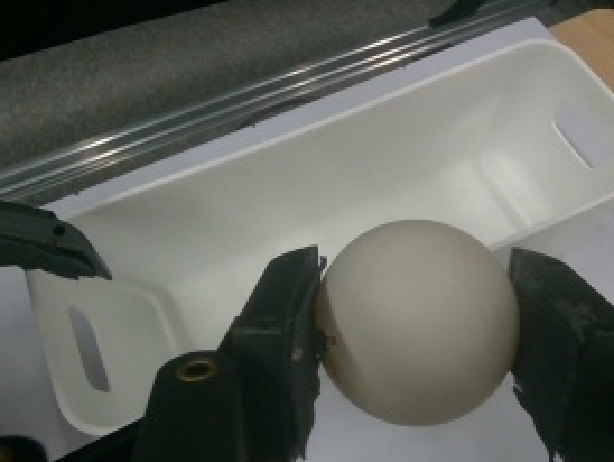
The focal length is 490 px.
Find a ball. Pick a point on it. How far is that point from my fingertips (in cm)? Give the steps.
Where the fingertips would meet: at (403, 290), depth ≈ 11.2 cm
Ball: at (415, 301), depth ≈ 8.1 cm
Ahead = object depth − fingertip depth = 8.1 − 11.2 = -3.1 cm
Right of the fingertips ≈ 0.0 cm
Down from the fingertips ≈ 0.0 cm
Straight-line distance = √(ahead² + right² + down²) = √((-3.1)² + 0.0² + 0.0²) = 3.1 cm
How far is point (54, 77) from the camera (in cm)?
119.0
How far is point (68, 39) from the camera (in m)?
1.06
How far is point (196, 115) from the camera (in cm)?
115.3
